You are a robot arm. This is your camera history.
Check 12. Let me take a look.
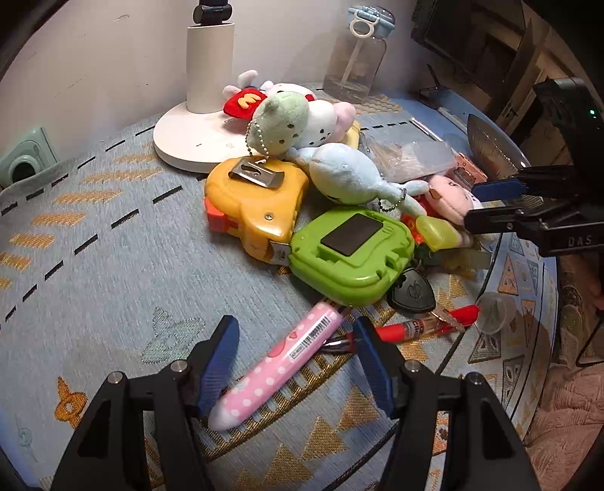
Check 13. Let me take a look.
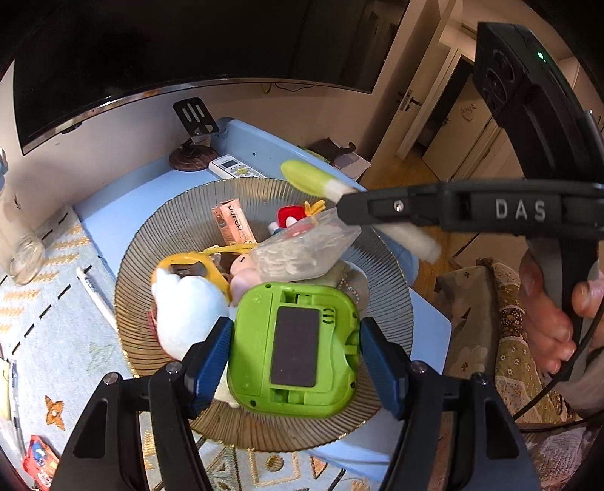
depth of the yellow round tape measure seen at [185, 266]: 0.19 metres
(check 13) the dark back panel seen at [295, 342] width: 0.02 metres
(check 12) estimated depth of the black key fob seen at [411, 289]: 0.14 metres
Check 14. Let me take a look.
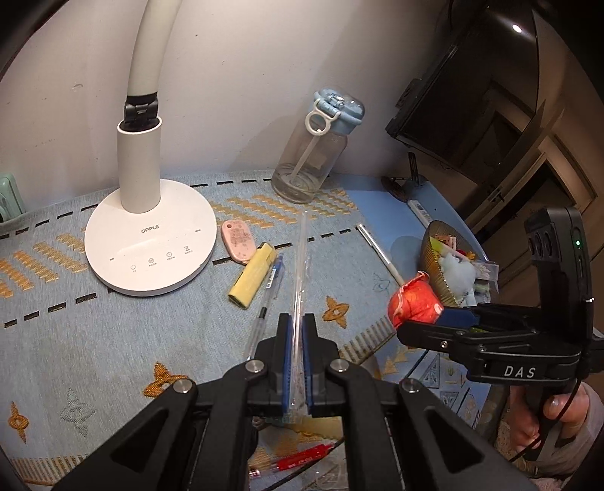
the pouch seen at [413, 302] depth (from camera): 0.16 metres
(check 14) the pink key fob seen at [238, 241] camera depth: 0.25 metres
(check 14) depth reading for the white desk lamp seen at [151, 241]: 0.20 metres
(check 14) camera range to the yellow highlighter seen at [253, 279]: 0.23 metres
